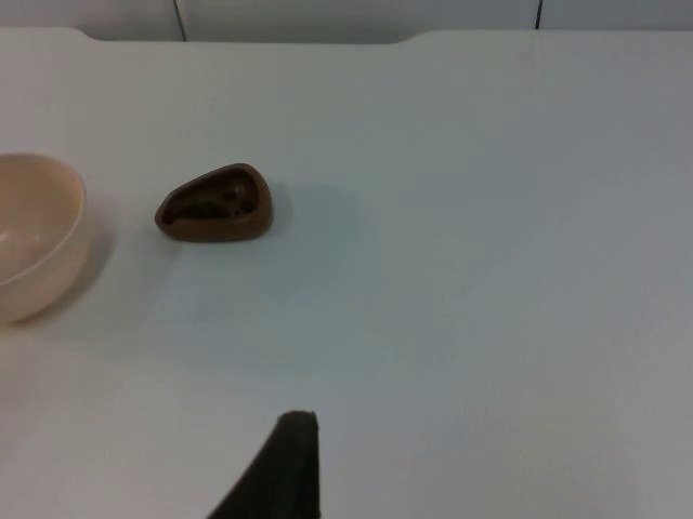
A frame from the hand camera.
Does the gap between the lens and point <684, 224> exceed 0.3 m? Return a boolean.
true

Estimate depth: point <345, 173>.
It's roughly 0.582 m from the lens.

What's the depth of point <376, 288> in this frame?
0.496 m.

Distance between point <83, 189> and point <140, 150> please
0.156 m

Need depth of point <321, 345> from the camera.
That's 0.465 m.

Point <65, 106> — depth?
I'd estimate 0.676 m.

Nearer to camera: point <140, 150>, or point <83, 189>?
It's point <83, 189>.

